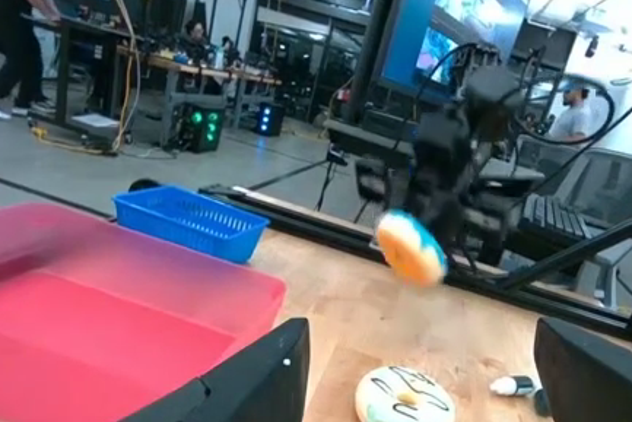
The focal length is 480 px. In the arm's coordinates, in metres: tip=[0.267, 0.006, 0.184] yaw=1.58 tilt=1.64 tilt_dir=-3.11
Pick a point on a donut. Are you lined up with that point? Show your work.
Donut: at (405, 406)
Going straight down, the gripper lands: below the picture
Offset right in the picture ~ 0.056 m
Offset up in the picture ~ 0.221 m
Picture right, in the arm's axes = (cos(yaw), sin(yaw)) = (cos(1.58), sin(1.58)) = (-0.009, 1.000)
Picture up, in the arm's axes = (-sin(yaw), cos(yaw)) = (-1.000, -0.009)
Move = offset right * picture right + offset up * picture up = 0.056 * (-0.009, 1.000) + 0.221 * (-1.000, -0.009) = (-0.222, 0.054) m
New position = tip + move = (0.267, 0.006) + (-0.222, 0.054) = (0.045, 0.060) m
Length of the move = sqrt((-0.222)**2 + 0.054**2) = 0.228 m
Lined up (within 0.02 m)? 0.228 >= 0.02, so no
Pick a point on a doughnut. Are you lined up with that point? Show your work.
Doughnut: at (413, 254)
Going straight down, the gripper lands: below the picture
Offset right in the picture ~ 0.045 m
Offset up in the picture ~ 0.346 m
Picture right, in the arm's axes = (cos(yaw), sin(yaw)) = (cos(1.58), sin(1.58)) = (-0.009, 1.000)
Picture up, in the arm's axes = (-sin(yaw), cos(yaw)) = (-1.000, -0.009)
Move = offset right * picture right + offset up * picture up = 0.045 * (-0.009, 1.000) + 0.346 * (-1.000, -0.009) = (-0.346, 0.042) m
New position = tip + move = (0.267, 0.006) + (-0.346, 0.042) = (-0.079, 0.048) m
Length of the move = sqrt((-0.346)**2 + 0.042**2) = 0.349 m
Lined up (within 0.02 m)? 0.349 >= 0.02, so no
